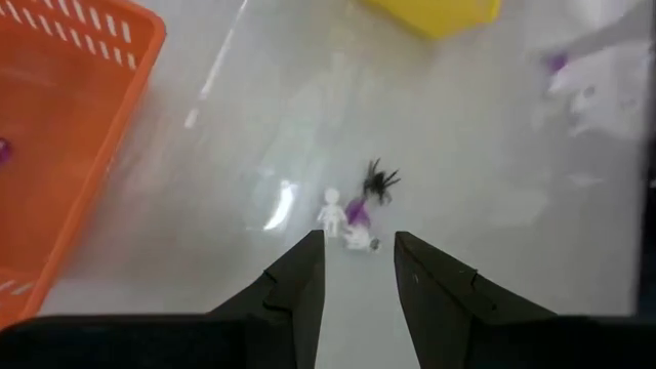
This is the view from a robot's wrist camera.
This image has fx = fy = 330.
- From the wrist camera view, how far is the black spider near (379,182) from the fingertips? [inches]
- It's 5.8in.
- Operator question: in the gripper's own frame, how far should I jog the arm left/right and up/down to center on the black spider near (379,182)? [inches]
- The gripper should go 1.0in right and 1.1in down.
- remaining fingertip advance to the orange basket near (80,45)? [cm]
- 9.8cm more.
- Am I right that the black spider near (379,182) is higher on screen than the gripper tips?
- Yes.
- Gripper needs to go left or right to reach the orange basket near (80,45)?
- Confirmed: left.
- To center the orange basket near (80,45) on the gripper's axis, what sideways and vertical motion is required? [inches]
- Move 5.8in left and 2.6in up.
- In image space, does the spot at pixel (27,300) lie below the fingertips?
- Yes.
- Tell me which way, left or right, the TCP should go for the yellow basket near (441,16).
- Going by the photo, right.
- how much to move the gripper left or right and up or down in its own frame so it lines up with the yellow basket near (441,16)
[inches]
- Go 2.9in right and 3.6in up.
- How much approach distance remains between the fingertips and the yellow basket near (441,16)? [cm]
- It's 18.7cm.
